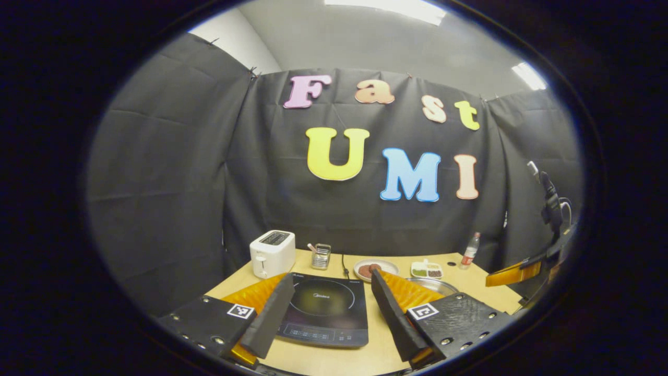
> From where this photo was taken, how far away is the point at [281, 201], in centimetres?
93.5
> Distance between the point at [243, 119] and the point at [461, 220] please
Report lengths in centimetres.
166.5
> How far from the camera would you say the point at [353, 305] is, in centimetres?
40.4
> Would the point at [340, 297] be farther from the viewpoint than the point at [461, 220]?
nope
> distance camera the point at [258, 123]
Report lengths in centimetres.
92.6
